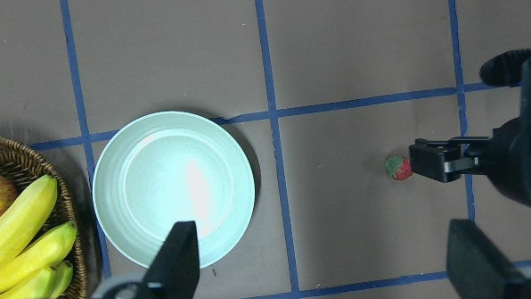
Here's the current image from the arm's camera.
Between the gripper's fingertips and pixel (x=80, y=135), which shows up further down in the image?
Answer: the gripper's fingertips
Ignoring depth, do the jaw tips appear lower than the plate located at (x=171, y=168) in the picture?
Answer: yes
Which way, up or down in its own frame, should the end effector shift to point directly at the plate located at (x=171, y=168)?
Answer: down
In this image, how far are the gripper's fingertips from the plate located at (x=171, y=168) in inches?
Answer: 15.5 inches
